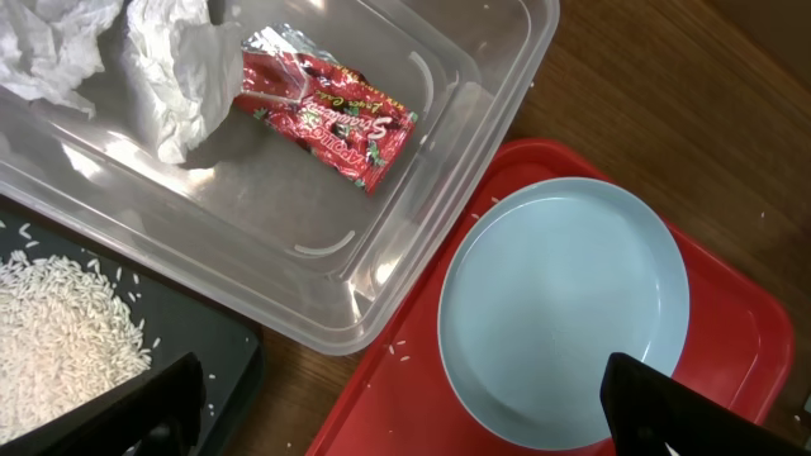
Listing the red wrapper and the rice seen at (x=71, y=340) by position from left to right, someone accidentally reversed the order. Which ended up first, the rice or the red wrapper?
the red wrapper
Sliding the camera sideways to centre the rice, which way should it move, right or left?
left
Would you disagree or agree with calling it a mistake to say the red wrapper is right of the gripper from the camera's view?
agree
